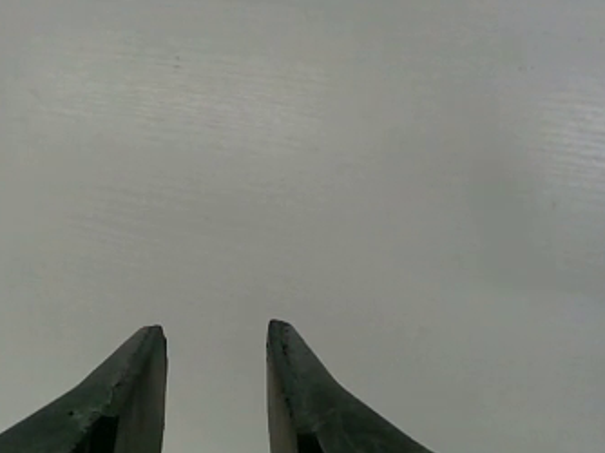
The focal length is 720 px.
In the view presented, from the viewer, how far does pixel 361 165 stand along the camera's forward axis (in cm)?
29.0

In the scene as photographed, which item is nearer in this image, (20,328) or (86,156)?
(86,156)

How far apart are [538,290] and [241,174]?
0.429ft

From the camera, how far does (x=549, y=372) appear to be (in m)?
0.315

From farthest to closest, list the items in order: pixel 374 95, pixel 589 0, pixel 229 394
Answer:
1. pixel 229 394
2. pixel 374 95
3. pixel 589 0

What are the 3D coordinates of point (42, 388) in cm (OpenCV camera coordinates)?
(-14.6, 9.1, 39.0)

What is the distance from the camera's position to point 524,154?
0.275 metres

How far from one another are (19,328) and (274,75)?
0.204 meters

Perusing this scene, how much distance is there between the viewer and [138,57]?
11.38 inches

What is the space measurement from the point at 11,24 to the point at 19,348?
17.8 cm

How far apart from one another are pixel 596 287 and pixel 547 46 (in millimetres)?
99

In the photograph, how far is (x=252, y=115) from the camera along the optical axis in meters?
0.290

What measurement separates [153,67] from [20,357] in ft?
0.624

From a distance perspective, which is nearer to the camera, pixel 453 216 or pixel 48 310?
pixel 453 216

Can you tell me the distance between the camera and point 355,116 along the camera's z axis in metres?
0.282

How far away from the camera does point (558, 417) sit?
324 millimetres

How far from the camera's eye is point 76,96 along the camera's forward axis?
0.303m

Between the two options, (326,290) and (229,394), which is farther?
(229,394)

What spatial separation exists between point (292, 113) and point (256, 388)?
5.67 inches

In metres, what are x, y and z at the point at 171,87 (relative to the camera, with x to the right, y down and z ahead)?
(-0.054, -0.057, 0.292)

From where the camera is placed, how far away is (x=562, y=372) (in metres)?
0.313

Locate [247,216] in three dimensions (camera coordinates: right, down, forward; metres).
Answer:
(-0.024, -0.004, 0.311)

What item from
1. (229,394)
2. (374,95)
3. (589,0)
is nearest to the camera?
(589,0)
